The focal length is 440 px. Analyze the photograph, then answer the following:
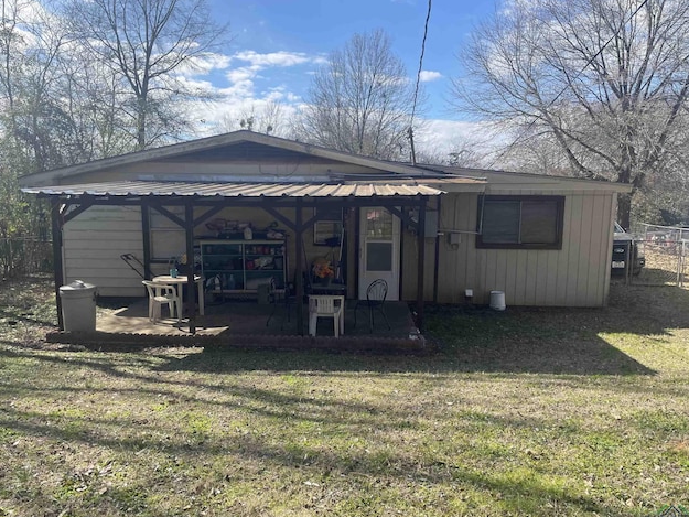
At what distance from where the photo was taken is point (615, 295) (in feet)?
30.5

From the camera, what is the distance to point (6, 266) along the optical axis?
410 inches

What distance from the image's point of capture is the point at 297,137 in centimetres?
2927

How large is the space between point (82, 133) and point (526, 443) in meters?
16.9

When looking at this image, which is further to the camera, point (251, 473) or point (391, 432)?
point (391, 432)

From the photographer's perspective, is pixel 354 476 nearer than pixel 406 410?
Yes

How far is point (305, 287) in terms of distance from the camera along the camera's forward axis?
313 inches

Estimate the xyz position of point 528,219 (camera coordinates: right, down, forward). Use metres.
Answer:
(3.41, -0.71, 8.23)

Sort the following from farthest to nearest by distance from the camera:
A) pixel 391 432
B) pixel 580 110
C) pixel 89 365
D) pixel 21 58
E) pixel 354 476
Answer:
pixel 580 110, pixel 21 58, pixel 89 365, pixel 391 432, pixel 354 476

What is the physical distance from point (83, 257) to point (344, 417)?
7165 mm

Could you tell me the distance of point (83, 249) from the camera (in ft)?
28.0

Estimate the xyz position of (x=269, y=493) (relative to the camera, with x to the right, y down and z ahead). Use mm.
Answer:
(-440, 1378, 2601)

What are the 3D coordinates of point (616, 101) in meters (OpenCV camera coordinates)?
(9.96, -5.73, 16.26)

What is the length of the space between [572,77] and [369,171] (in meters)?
12.7

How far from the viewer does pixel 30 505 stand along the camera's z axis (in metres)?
2.47

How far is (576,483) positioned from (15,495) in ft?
10.8

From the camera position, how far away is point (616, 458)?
2965 mm

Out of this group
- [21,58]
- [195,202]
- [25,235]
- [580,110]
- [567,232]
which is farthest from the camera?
[580,110]

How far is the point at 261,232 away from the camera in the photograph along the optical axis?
8348 mm

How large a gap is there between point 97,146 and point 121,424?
1537 cm

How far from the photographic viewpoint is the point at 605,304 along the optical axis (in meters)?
8.33

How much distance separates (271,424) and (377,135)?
24680 millimetres

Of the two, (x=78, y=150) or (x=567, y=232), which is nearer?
(x=567, y=232)
